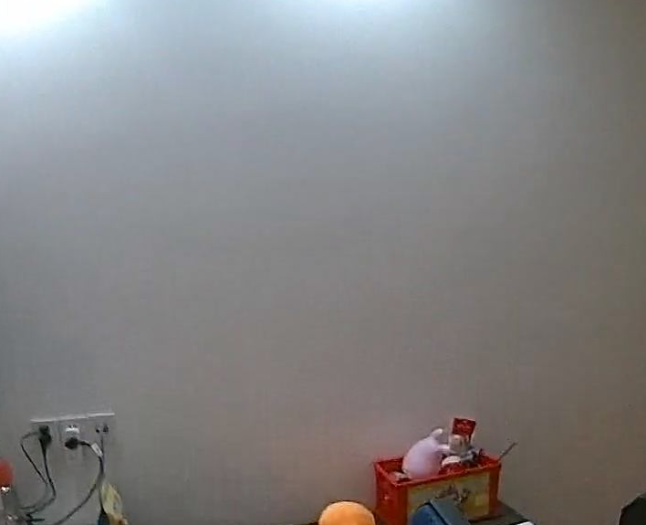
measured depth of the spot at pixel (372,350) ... 1.60 metres
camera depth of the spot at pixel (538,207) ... 1.78 metres
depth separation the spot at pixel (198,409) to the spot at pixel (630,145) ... 0.43 metres
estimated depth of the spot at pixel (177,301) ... 1.49 metres
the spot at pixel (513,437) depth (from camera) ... 1.69 metres
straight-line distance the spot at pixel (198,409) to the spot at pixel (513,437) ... 1.00 metres
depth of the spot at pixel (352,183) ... 1.64 metres
